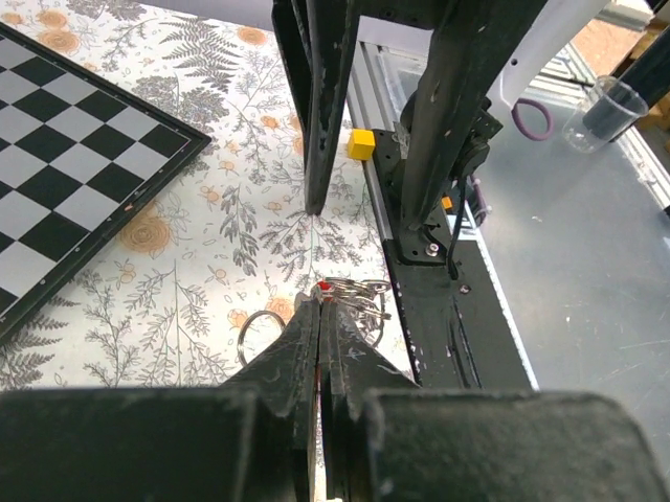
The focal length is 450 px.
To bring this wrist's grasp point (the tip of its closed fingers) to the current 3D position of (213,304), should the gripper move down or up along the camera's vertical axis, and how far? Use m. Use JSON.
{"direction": "down", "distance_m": 0.026}

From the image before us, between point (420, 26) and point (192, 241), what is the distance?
305 millimetres

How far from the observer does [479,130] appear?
41.1 cm

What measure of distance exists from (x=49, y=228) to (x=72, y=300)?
2.40 inches

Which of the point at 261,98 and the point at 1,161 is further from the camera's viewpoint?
the point at 261,98

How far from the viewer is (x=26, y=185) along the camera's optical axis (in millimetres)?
368

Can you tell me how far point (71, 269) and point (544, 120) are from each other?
726 mm

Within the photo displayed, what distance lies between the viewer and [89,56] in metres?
0.505

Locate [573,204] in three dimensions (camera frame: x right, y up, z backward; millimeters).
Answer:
(339, 66, -639)

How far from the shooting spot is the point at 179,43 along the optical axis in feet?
1.865

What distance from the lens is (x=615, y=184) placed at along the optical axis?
70.7cm

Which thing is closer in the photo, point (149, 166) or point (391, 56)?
point (149, 166)

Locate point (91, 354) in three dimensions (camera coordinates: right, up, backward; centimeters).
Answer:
(-18.1, -7.6, -33.0)

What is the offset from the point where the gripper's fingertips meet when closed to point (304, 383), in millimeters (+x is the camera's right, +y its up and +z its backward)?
(-3, -3, 69)

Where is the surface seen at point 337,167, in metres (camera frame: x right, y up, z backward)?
(0.003, 0.097, -0.529)

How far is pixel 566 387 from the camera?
1.469ft

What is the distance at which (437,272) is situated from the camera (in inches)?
18.91

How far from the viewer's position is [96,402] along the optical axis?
0.033m

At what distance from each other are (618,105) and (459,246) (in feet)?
1.258

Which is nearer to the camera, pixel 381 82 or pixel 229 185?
pixel 229 185

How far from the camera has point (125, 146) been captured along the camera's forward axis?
42.2cm

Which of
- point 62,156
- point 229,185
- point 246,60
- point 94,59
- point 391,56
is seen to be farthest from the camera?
point 391,56

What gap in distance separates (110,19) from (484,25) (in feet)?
1.921

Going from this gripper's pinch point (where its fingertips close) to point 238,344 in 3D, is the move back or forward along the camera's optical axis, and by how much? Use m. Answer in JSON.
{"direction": "forward", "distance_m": 0.221}

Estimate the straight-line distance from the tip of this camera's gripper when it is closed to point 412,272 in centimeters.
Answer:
33.2

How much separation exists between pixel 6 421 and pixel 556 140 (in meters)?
0.817

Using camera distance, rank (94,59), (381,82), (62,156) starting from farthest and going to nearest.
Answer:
(381,82) → (94,59) → (62,156)
